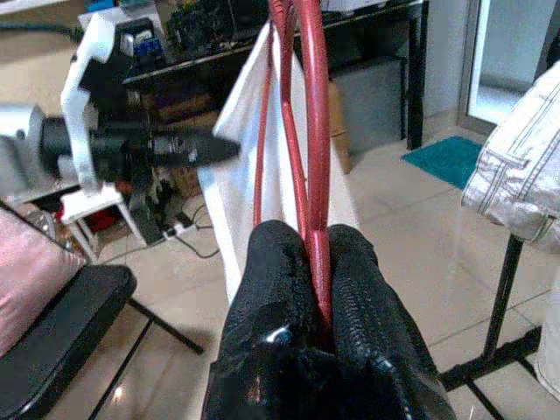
Report the depth value at the point at x=201, y=353. I need it in millimeters.

1013 mm.

Depth order question: does the point at x=63, y=349 come after the point at x=540, y=224 going away from the camera?

Yep.

Say the depth of the point at x=539, y=240. I need it in millimeters.

454 mm.

Report the depth value at the point at x=358, y=338. I need it in millimeters.

60 mm.

What depth would a depth sensor at the camera report for the point at x=516, y=147? I need it in millimeters.

418 mm.

Along the viewing direction, how far away is the point at x=360, y=238? I need it in millimeters.

86 mm.

What is the distance between the point at x=516, y=147 and the point at x=63, y=349, measured point to point? I need it in millimeters.

865 mm.

